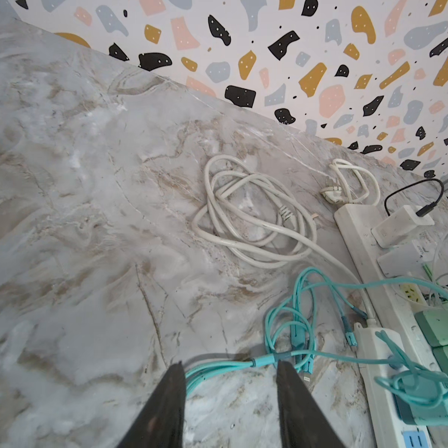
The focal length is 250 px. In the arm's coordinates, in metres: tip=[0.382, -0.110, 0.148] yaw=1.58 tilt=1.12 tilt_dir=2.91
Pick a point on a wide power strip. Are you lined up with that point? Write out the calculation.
Wide power strip: at (357, 218)
Going straight down, the gripper lands at: (159, 395)
Offset right in the image ≈ 0.255 m
Offset up in the image ≈ 0.216 m
Image right, in the arm's axes = (cos(yaw), sin(yaw)) = (cos(1.58), sin(1.58)) = (-0.009, 1.000)
Image up, in the arm's axes = (-sin(yaw), cos(yaw)) = (-1.000, -0.009)
Move = offset right · image right + offset up · image up = 0.255 · (-0.009, 1.000) + 0.216 · (-1.000, -0.009) = (-0.218, 0.253) m
Goal = tip + move = (0.382, -0.110) + (-0.218, 0.253) = (0.164, 0.143) m
Distance to move = √((-0.218)² + 0.253²) = 0.334 m
Lined up (within 0.02 m)? 0.334 ≥ 0.02, so no
